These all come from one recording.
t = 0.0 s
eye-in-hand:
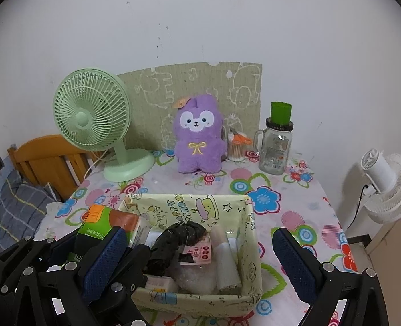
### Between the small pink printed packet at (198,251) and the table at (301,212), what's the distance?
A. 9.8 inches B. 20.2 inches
A

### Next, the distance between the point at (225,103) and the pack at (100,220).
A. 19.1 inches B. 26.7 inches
A

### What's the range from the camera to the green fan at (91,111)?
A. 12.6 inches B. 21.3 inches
A

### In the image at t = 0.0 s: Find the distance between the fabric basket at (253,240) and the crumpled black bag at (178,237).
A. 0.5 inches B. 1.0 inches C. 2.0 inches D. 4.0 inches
D

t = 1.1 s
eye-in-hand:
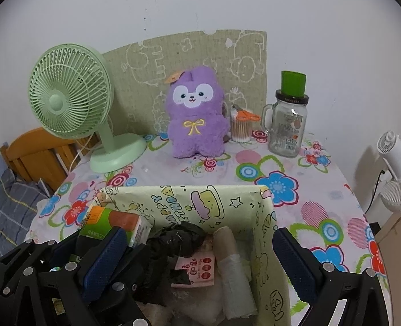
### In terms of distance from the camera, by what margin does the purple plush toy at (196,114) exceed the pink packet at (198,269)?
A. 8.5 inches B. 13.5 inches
A

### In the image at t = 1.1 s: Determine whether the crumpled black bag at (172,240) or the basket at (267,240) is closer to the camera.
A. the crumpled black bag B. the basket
B

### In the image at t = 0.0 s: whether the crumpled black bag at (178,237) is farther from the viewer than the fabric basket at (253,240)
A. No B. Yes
B

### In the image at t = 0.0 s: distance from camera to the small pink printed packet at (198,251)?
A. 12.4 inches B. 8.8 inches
B

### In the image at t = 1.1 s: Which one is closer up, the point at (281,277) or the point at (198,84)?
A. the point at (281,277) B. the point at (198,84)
A

